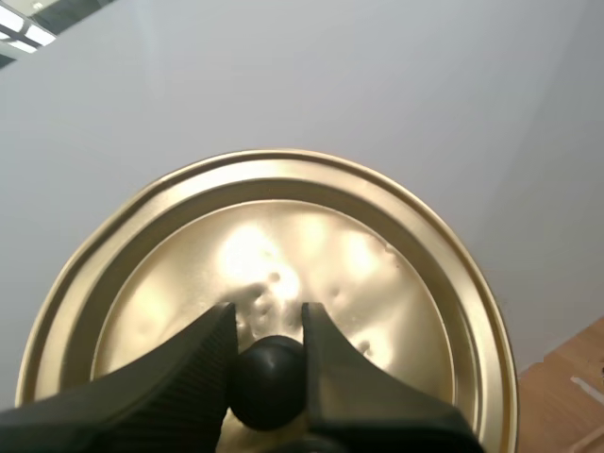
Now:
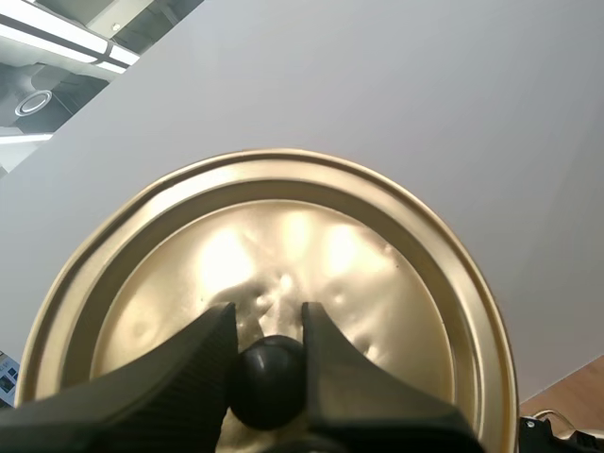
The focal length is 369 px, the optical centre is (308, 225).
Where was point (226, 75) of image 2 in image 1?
[151, 80]
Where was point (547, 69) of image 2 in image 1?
[473, 114]
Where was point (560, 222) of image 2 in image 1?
[477, 258]
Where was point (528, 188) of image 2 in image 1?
[452, 224]
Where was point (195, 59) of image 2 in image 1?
[116, 58]
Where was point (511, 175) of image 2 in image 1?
[437, 210]
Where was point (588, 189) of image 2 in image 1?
[502, 228]
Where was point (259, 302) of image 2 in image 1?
moved
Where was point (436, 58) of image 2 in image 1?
[374, 90]
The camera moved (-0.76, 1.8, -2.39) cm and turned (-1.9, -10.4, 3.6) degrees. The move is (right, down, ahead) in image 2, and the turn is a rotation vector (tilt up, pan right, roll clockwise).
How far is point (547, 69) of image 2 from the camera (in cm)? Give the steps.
Same point in image 1: (473, 114)
Lens distortion: small
Without the rotation = (473, 114) rotated by (1.9, 10.4, -3.6) degrees = (555, 74)
Parallax in x = 555 - 547 = 8 px, too small to triangulate
Depth ≈ 46.8 cm
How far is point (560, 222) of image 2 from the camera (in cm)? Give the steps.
Same point in image 1: (477, 258)
Lens distortion: small
Without the rotation = (477, 258) rotated by (1.9, 10.4, -3.6) degrees = (568, 235)
Parallax in y = 235 - 222 = 13 px
Pixels from centre = 235 - 225 = 10 px
Depth = (focal length × move down - pixels from centre × move ahead) / parallax = (369 × 1.8 - 10 × (-2.39)) / 13 = (664.2 - (-23.9)) / 13 = 688.1 / 13 = 52.9 cm
